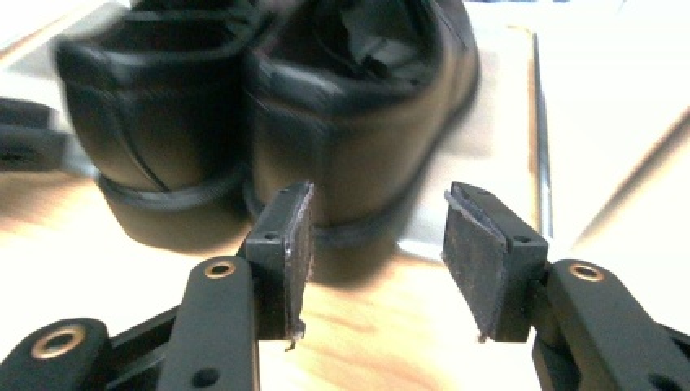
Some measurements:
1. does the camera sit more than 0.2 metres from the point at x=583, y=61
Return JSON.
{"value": true}
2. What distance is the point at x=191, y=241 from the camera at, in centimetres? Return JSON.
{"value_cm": 18.7}
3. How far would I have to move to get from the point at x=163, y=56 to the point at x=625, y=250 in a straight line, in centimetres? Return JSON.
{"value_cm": 24.1}
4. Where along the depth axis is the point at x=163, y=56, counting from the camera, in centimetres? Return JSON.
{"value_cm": 13.4}
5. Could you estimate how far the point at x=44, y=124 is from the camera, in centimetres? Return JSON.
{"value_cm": 22.0}
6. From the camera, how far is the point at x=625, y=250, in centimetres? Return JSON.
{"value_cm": 18.9}
